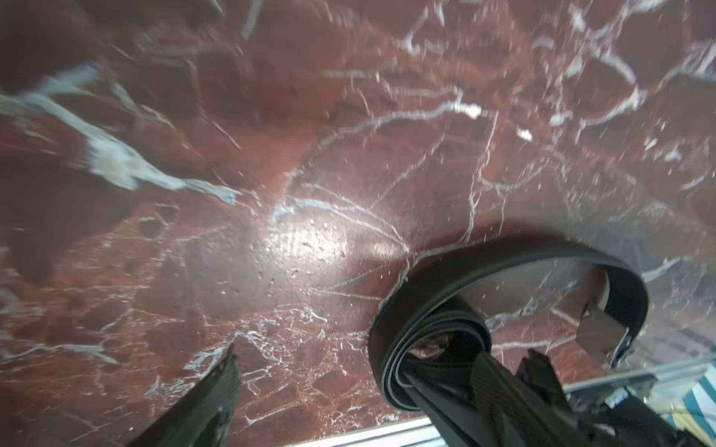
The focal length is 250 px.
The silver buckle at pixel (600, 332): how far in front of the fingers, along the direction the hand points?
approximately 5.5 inches
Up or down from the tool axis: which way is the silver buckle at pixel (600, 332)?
down
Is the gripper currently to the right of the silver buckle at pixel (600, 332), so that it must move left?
nope
